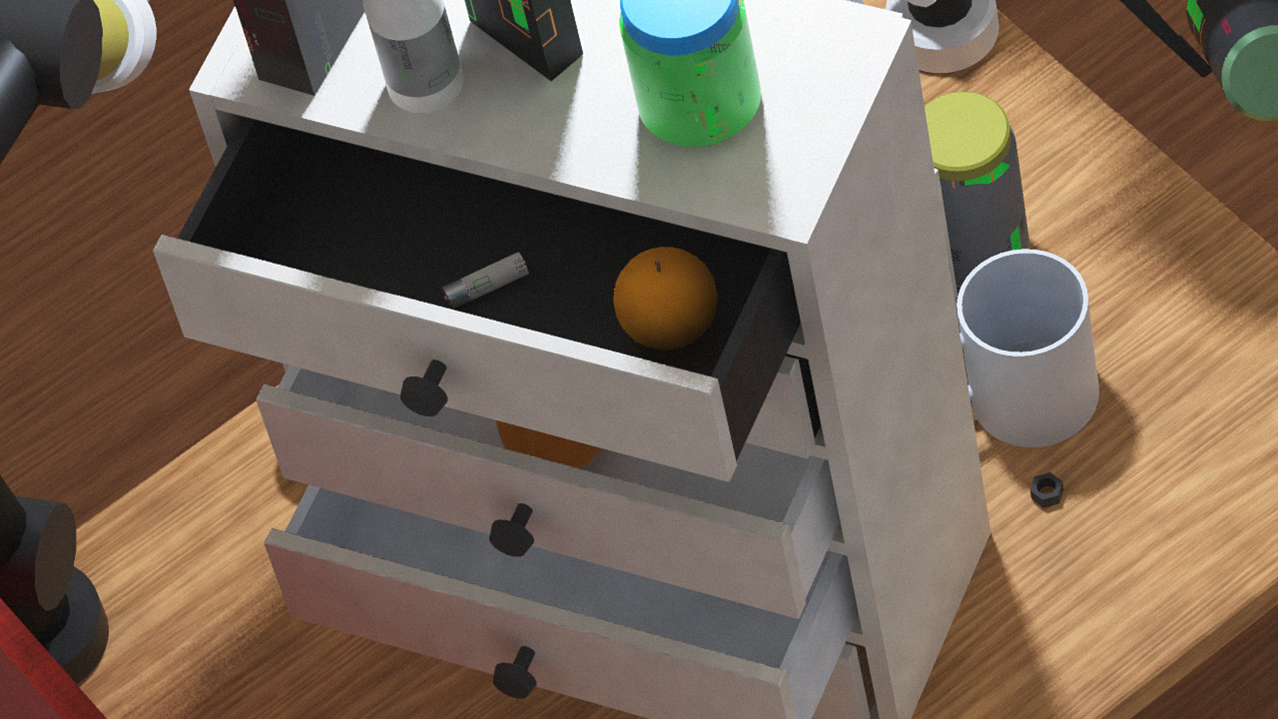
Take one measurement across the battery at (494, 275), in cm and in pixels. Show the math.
Physical span ~ 5.2 cm
Endpoints: (444, 299), (525, 262)
Apparent span = sqrt((525 - 444)**2 + (299 - 262)**2) = 89 px
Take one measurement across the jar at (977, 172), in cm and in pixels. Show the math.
Physical span ~ 11.7 cm
Endpoints: (963, 91), (993, 255)
Apparent span = sqrt((993 - 963)**2 + (255 - 91)**2) = 167 px
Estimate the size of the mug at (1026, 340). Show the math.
Physical span ~ 13.4 cm
Endpoints: (1016, 250), (1039, 447)
Apparent span = sqrt((1039 - 1016)**2 + (447 - 250)**2) = 198 px
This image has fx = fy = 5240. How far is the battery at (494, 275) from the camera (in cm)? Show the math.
Distance from the camera = focal length * physical span / apparent span = 5240 * 5.2 / 89 = 306.2 cm
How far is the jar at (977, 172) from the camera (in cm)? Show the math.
Distance from the camera = focal length * physical span / apparent span = 5240 * 11.7 / 167 = 367.1 cm
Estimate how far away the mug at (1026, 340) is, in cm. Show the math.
Distance from the camera = focal length * physical span / apparent span = 5240 * 13.4 / 198 = 354.6 cm
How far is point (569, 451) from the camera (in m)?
3.20
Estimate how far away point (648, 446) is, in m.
2.97
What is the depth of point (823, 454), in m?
3.11
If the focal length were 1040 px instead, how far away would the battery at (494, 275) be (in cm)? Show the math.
Distance from the camera = focal length * physical span / apparent span = 1040 * 5.2 / 89 = 60.8 cm
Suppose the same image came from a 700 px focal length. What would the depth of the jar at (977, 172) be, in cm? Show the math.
Distance from the camera = focal length * physical span / apparent span = 700 * 11.7 / 167 = 49.0 cm
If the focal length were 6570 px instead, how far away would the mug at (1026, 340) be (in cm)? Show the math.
Distance from the camera = focal length * physical span / apparent span = 6570 * 13.4 / 198 = 444.6 cm
